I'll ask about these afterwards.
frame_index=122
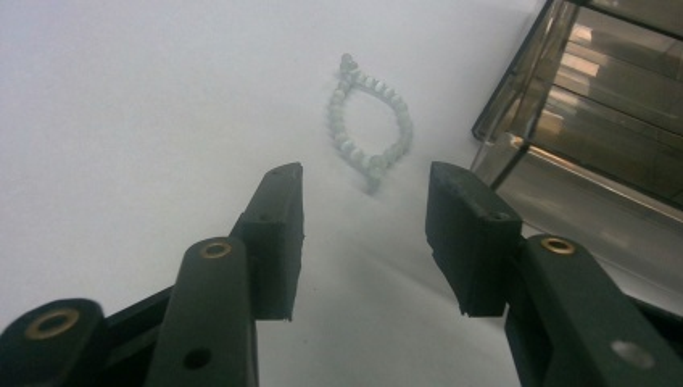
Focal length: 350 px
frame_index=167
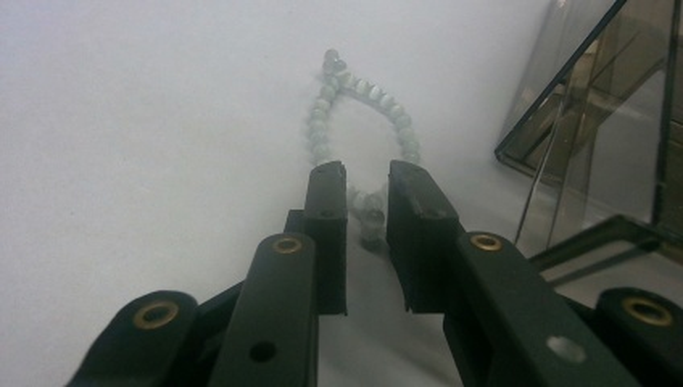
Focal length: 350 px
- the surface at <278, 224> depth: 0.110 m
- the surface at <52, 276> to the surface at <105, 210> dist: 0.022 m
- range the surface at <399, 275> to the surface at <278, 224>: 0.041 m
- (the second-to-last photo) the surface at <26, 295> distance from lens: 0.114 m
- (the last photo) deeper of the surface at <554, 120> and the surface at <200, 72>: The surface at <200, 72>
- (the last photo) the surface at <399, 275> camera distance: 0.090 m
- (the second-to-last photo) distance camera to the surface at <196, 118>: 0.162 m
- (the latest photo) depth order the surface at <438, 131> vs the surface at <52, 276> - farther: The surface at <438, 131>
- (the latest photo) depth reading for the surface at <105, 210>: 0.105 m
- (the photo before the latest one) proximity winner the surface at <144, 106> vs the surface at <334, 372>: The surface at <334, 372>
